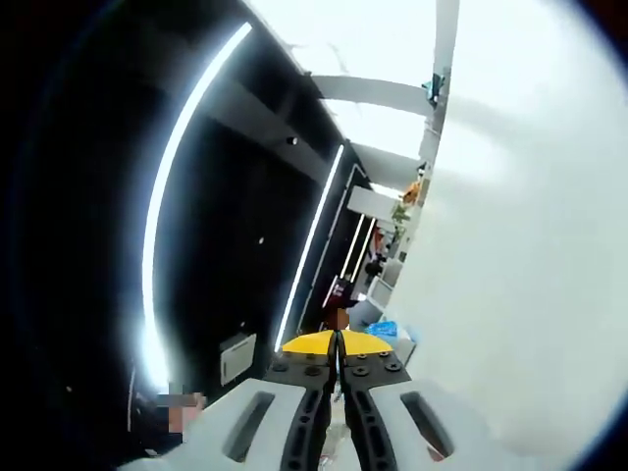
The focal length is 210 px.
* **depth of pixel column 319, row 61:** 193.8 centimetres
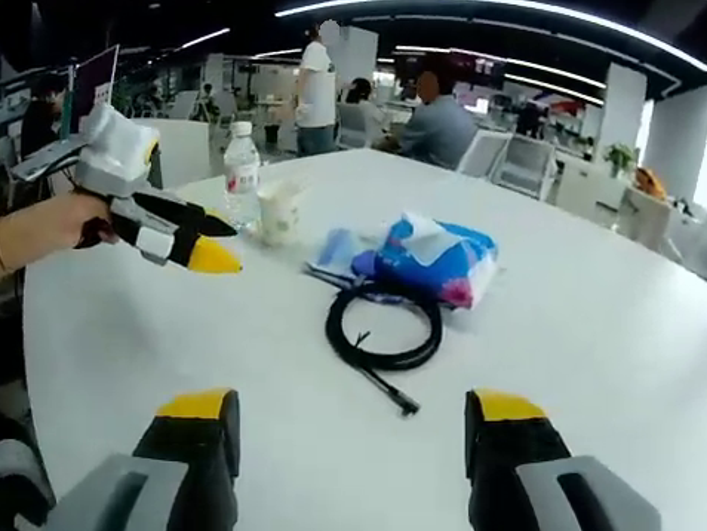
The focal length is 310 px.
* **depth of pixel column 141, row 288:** 34.6 centimetres
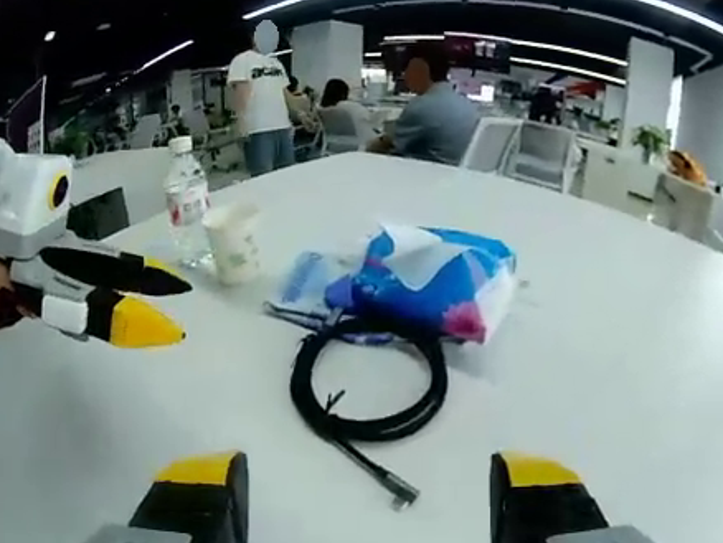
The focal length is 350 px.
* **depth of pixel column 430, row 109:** 139.4 centimetres
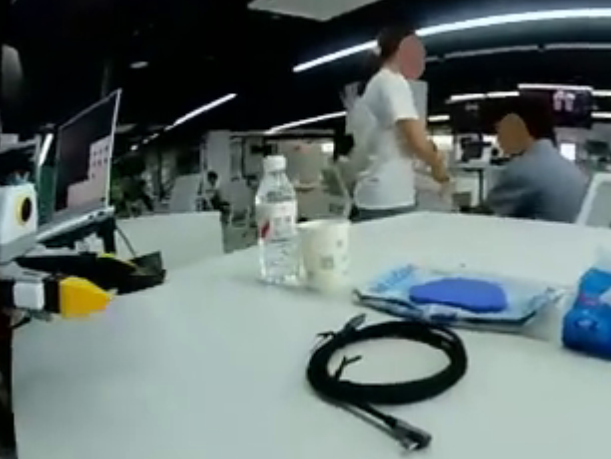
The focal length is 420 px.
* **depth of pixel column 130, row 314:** 57.0 centimetres
